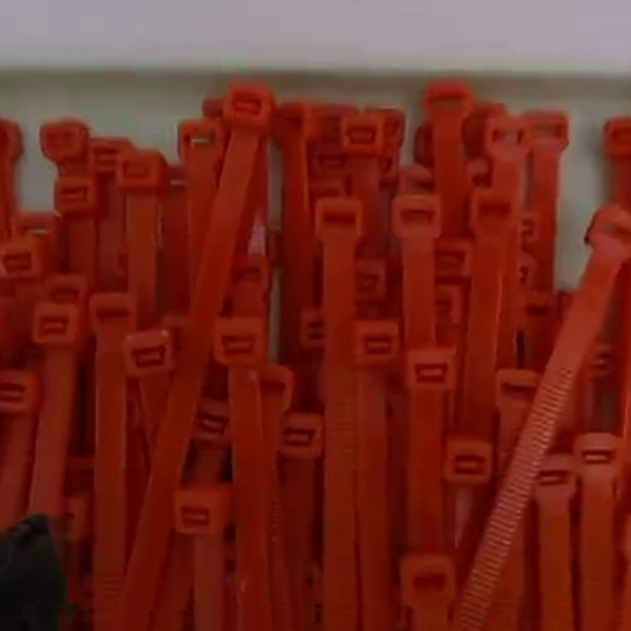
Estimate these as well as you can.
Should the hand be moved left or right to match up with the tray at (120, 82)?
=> Hmm, left.
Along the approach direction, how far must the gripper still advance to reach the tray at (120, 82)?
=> 0.085 m forward.
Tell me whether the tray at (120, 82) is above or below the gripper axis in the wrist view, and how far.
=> The tray at (120, 82) is 0.046 m up.
